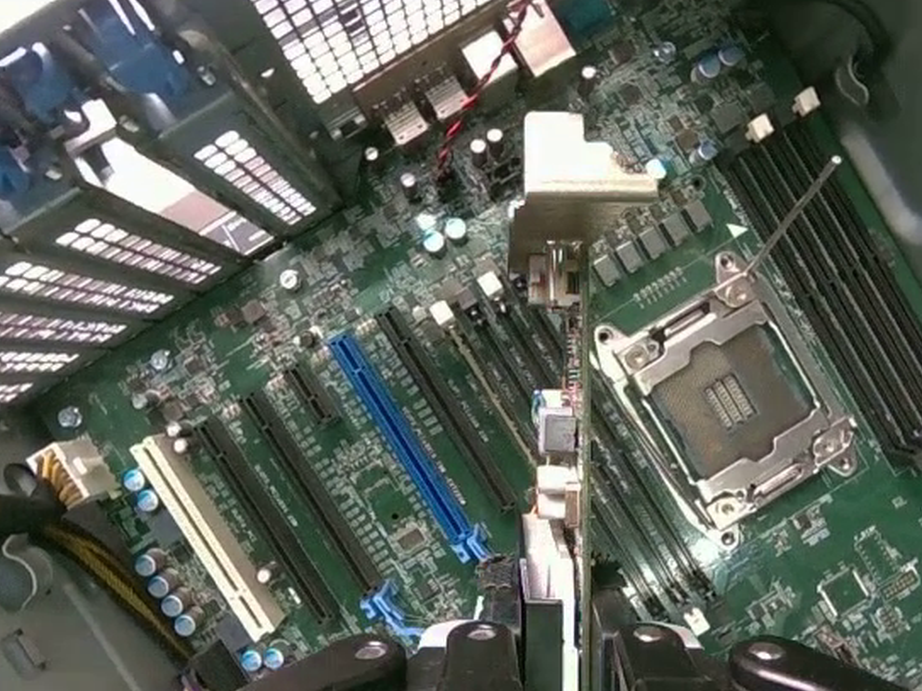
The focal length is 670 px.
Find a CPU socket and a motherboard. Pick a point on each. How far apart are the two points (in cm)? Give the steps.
CPU socket: at (730, 403), depth ≈ 26.3 cm
Motherboard: at (323, 432), depth ≈ 25.9 cm
Gap across the image ≈ 16.0 cm
Depth gap = 26.3 - 25.9 = 0.4 cm
Straight-line distance = √(gap across the image² + depth gap²) = √(16.0² + 0.4²) = 16.0 cm
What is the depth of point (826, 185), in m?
0.258
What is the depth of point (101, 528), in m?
0.250
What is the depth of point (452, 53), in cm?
23.4
